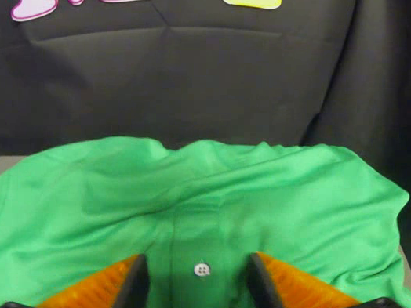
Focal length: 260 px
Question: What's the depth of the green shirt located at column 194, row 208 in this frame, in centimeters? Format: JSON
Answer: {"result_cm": 16.1}

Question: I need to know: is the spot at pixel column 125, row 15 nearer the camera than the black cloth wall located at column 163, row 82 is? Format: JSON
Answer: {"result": true}

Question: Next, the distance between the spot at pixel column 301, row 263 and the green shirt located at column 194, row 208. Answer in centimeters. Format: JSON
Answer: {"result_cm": 7.8}

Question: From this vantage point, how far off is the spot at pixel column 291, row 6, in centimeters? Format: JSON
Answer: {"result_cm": 53.8}

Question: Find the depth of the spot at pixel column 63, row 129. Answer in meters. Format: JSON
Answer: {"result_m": 0.653}

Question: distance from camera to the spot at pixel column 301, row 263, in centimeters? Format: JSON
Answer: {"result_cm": 13.0}

